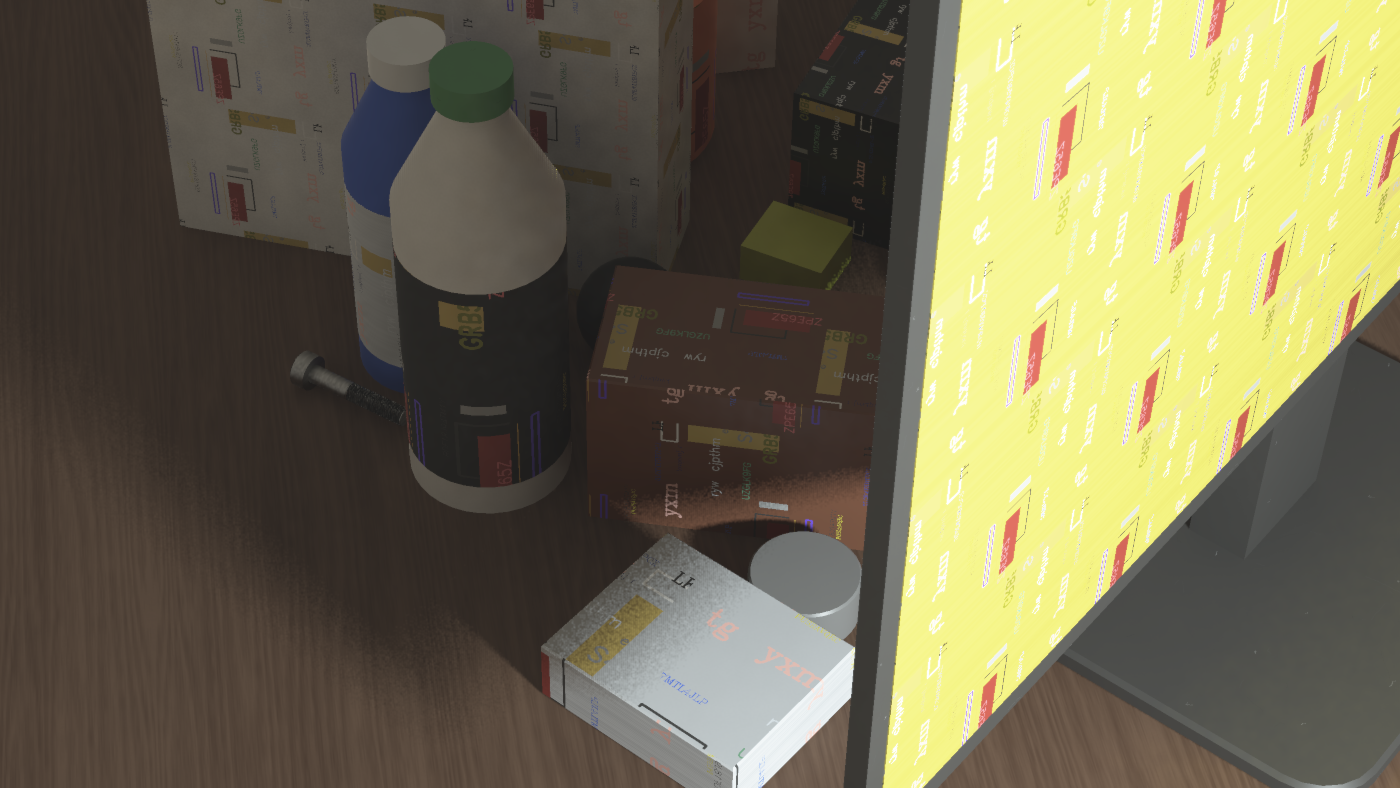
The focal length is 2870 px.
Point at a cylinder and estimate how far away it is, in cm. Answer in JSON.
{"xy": [811, 578], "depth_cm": 108.4}
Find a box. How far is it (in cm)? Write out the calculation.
Location: (733, 405)
Edge pixels: (717, 531), (746, 280)
Span in pixels = √((746 − 717)² + (531 − 280)²) = 253 px
Physical span ≈ 9.9 cm
Distance = focal length × physical span / span in pixels = 2870 × 9.9 / 253 = 112.3 cm
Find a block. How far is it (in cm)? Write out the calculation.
Location: (795, 249)
Edge pixels: (745, 239), (850, 251)
Span in pixels = √((850 − 745)² + (251 − 239)²) = 106 px
Physical span ≈ 4.5 cm
Distance = focal length × physical span / span in pixels = 2870 × 4.5 / 106 = 121.8 cm
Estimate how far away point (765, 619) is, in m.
1.060
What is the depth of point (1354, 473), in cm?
114.3
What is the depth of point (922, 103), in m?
0.669
